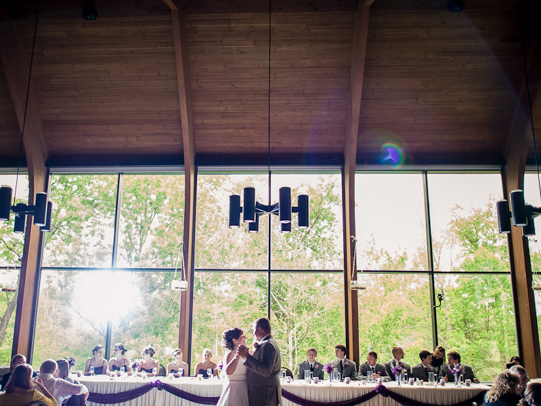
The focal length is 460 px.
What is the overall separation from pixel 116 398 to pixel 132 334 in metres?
2.51

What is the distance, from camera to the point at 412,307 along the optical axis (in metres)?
8.15

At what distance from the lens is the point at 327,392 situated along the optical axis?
5.82 metres

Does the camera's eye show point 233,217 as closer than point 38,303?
Yes

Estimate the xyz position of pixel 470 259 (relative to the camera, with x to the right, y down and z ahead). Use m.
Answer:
(3.55, 1.01, 8.13)

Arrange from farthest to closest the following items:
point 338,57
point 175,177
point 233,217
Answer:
point 175,177 → point 338,57 → point 233,217

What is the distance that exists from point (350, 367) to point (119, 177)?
527 centimetres

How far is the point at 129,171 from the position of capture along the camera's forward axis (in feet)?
28.1

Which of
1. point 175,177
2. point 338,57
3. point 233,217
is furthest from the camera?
point 175,177

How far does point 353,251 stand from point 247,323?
2.70 meters

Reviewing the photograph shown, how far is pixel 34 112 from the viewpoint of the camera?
8.02 meters

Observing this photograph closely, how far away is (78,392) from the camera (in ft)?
13.7

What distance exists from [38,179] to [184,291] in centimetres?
338

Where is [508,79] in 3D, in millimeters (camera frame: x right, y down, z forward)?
(3961, -2048, 7615)

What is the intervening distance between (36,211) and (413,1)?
6.02m

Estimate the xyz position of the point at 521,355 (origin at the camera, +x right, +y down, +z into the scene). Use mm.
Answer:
(4192, 2543, 7649)

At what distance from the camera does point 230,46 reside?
291 inches

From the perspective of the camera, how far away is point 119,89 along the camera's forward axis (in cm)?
782

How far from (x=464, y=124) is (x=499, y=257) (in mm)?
2449

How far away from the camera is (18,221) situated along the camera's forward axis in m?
5.21

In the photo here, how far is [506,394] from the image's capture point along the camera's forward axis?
3802 mm
